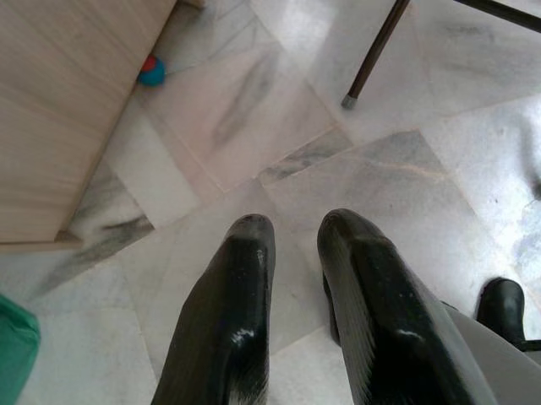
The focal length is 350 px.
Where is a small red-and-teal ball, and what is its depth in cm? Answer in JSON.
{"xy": [150, 69], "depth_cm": 70.4}
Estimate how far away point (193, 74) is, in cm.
74.8
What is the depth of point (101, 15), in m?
0.500
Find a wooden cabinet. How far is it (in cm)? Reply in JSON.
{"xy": [68, 100], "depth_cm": 51.9}
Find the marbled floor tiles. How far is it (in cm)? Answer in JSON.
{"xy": [279, 117], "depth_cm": 71.6}
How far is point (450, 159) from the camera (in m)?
0.672
